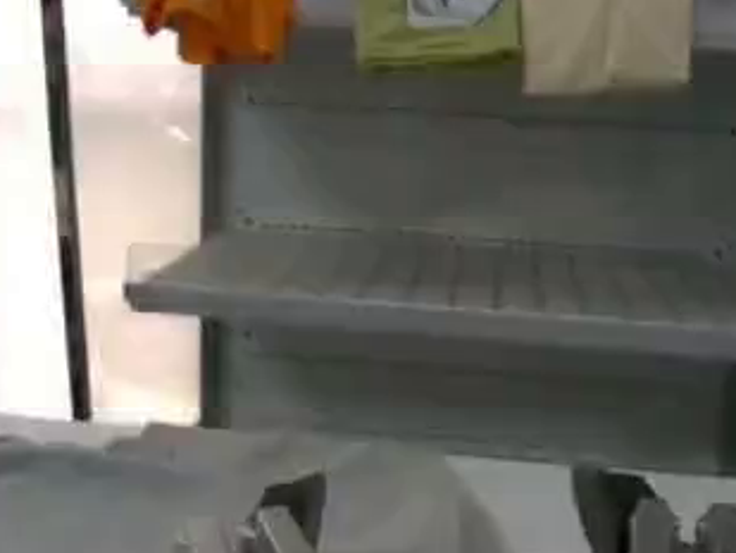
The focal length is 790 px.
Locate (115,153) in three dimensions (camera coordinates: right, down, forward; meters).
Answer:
(-0.500, -0.242, 1.640)

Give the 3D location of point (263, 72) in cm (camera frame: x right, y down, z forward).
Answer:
(-16.7, -33.0, 132.9)

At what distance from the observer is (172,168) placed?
63.55 inches

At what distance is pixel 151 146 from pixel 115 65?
16.4 cm

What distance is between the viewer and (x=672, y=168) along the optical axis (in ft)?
4.099

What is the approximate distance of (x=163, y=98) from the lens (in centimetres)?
158.9

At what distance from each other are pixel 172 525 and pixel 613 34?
0.733 m

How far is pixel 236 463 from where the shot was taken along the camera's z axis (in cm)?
44.2

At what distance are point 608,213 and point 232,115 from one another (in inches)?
25.38

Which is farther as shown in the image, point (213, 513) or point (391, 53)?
point (391, 53)

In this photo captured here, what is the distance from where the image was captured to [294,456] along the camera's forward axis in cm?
44.8

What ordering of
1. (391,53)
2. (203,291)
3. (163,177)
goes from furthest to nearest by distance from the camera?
1. (163,177)
2. (203,291)
3. (391,53)

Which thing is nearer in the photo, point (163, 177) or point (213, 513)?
point (213, 513)

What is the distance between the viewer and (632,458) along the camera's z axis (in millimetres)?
1332

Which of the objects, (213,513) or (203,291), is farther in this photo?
(203,291)

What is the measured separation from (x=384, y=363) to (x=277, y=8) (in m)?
0.657

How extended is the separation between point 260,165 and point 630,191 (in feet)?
2.021

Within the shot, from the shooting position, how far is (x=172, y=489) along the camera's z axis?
0.411 metres

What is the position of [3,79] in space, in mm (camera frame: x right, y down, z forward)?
(-726, -390, 1670)

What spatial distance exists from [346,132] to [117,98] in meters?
0.543

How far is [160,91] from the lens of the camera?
5.182 ft

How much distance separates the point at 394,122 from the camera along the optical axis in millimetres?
1311

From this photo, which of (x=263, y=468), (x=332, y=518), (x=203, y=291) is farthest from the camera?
(x=203, y=291)
